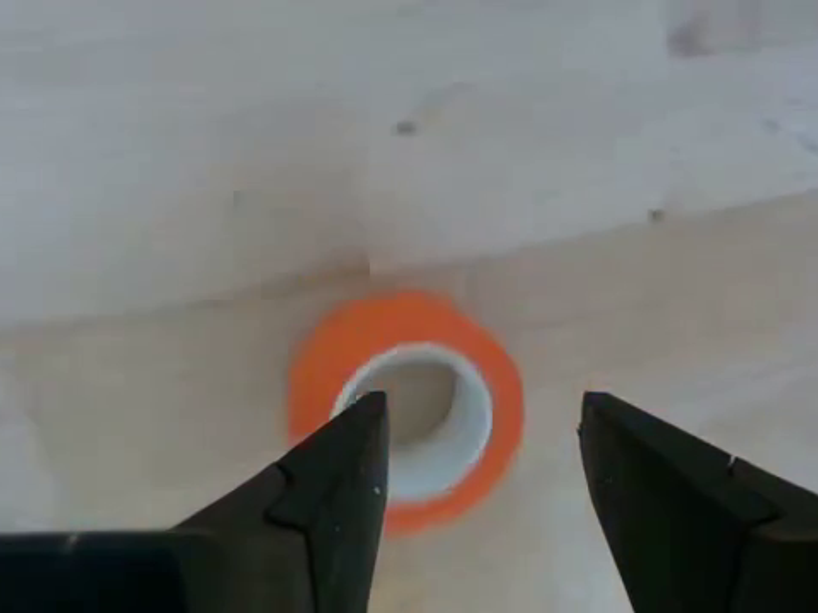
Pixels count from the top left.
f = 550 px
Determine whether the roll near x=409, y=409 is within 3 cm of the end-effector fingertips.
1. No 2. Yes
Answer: 1
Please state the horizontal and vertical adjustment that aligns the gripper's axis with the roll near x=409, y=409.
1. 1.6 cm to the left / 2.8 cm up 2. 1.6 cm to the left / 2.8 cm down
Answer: 2
